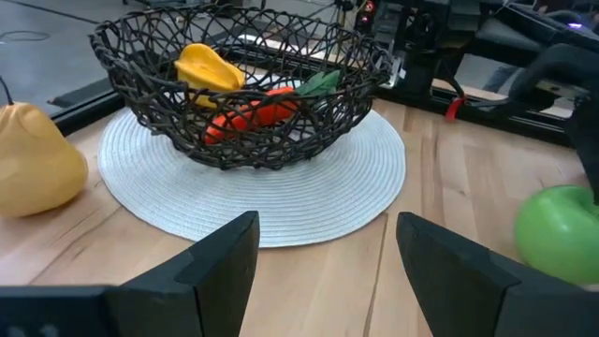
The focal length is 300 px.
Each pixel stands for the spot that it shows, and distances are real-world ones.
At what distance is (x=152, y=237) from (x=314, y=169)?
17.4 cm

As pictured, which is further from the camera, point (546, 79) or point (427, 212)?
point (427, 212)

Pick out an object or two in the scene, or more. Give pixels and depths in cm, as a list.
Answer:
- basket (242, 94): 23.8 cm

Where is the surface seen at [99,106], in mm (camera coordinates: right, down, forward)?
(-251, -81, 373)

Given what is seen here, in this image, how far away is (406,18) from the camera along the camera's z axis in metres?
0.437

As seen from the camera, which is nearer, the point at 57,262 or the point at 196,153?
the point at 57,262

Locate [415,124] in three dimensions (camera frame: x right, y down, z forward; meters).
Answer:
(0.172, -0.071, 0.462)

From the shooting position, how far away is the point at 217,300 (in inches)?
2.65

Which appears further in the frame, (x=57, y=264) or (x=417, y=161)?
(x=417, y=161)

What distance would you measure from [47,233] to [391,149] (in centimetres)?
36.5

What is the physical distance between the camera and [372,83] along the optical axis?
29.0 centimetres

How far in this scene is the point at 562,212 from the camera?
241 mm

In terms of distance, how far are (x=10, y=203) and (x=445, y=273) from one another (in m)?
0.292

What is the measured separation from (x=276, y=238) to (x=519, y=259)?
0.741 feet

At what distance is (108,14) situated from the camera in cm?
329.8

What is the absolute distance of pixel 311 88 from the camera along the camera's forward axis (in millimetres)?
413

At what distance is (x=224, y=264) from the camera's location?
0.071 metres

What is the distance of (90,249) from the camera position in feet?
0.773
